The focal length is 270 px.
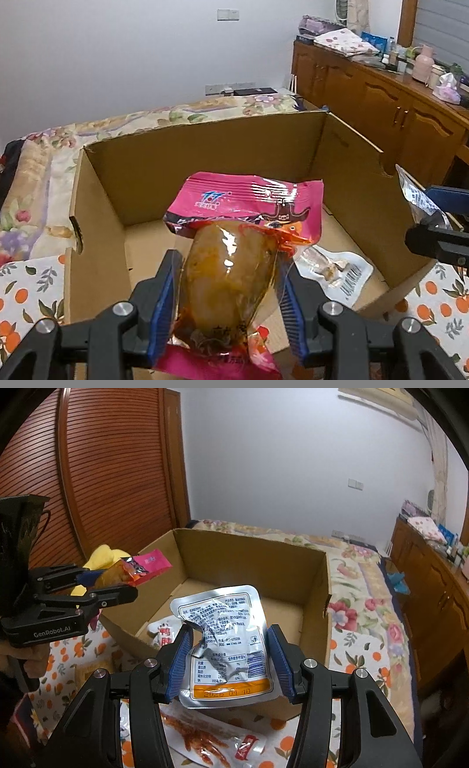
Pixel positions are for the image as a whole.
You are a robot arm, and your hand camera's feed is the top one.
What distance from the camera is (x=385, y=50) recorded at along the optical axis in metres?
1.473

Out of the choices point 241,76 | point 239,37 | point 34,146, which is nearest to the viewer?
point 34,146

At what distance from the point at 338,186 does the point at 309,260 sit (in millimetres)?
112

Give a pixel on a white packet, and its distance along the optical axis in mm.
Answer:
[338,273], 269 mm

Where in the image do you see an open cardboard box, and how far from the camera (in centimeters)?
(215,155), 31.5 centimeters

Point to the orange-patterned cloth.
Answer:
(452, 318)

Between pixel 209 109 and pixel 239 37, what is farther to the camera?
pixel 239 37

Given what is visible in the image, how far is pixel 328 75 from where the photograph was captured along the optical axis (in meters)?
1.744

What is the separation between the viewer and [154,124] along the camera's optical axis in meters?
1.123

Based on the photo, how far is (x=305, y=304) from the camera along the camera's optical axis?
0.269ft

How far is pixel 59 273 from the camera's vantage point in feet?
0.856

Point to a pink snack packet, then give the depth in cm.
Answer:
(232,270), 9.5 cm

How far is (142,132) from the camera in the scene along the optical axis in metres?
0.267

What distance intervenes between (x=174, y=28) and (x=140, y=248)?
1.802m

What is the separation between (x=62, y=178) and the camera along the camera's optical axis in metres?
0.800

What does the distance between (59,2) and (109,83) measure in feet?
2.427

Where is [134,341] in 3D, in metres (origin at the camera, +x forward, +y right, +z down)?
(0.067, -0.029, 0.045)

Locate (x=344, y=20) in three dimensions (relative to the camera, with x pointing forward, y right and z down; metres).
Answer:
(1.786, 0.922, -1.413)

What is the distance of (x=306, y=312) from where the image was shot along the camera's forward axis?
0.078 meters

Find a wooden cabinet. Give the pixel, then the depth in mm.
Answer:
(386, 116), 1353 mm

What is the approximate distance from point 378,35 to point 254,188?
2133 millimetres

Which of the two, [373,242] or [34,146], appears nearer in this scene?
[373,242]
